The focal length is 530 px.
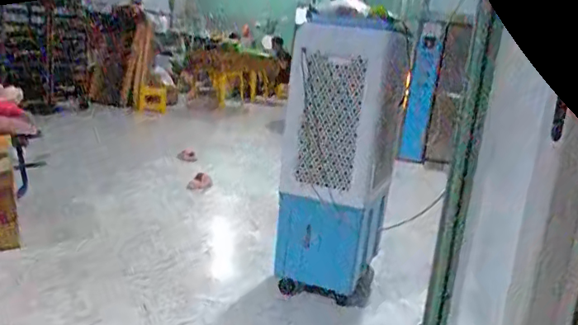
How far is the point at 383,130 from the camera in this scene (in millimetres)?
1787

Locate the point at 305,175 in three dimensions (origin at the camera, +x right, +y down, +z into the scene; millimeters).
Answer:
(55, 44, 1804)

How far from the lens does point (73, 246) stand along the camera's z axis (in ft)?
7.05

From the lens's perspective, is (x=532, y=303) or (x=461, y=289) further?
(x=461, y=289)

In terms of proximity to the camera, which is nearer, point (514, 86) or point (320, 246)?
point (514, 86)

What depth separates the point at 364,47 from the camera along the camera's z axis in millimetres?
1619

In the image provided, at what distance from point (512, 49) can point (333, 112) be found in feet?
2.75

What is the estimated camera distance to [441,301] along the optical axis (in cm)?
114.2

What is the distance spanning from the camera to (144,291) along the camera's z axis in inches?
72.71

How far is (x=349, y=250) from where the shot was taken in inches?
76.76

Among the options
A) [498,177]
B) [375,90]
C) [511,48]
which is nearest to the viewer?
[511,48]

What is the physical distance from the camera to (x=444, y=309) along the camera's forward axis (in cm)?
113.9

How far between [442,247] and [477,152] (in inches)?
8.98

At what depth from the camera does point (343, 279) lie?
1981mm

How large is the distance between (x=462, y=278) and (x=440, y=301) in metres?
0.08

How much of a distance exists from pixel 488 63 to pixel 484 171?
0.21 metres

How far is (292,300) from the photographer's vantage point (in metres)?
1.93

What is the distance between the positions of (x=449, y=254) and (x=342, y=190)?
2.359 ft

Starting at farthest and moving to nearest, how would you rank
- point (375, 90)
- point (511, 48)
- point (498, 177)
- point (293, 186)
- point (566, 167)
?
point (293, 186)
point (375, 90)
point (498, 177)
point (511, 48)
point (566, 167)

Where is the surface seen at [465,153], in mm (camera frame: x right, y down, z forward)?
(352, -17, 1056)

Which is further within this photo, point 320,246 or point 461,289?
point 320,246

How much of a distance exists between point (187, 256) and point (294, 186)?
57.6cm

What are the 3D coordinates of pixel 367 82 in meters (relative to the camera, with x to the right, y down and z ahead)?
(0.244, -0.246, 1.634)
